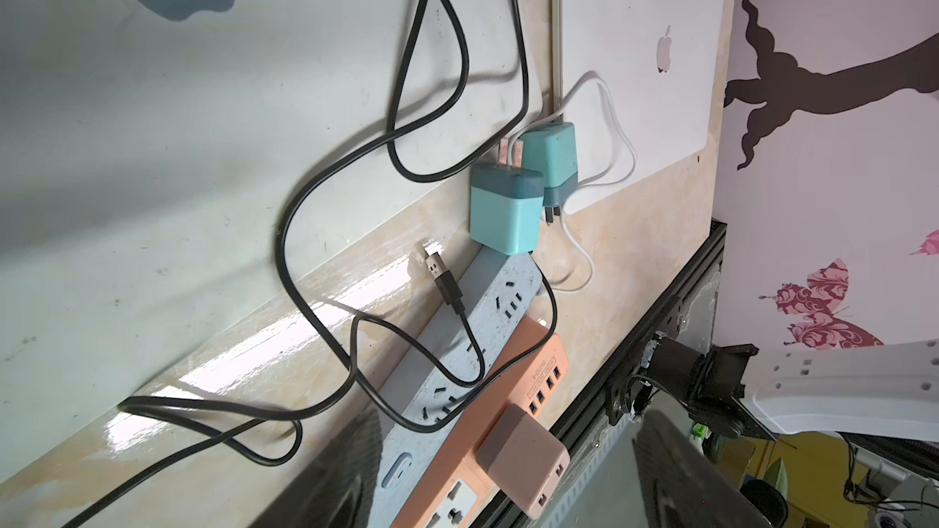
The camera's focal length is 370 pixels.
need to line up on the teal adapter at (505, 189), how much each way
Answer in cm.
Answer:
right by 0.1, up by 1.3
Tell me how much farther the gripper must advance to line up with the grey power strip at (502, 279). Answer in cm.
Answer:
12.8
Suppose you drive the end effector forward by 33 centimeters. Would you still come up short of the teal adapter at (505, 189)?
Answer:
No
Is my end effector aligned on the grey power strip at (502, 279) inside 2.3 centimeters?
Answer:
No
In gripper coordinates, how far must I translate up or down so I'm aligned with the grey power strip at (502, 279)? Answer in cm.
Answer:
down by 4.1
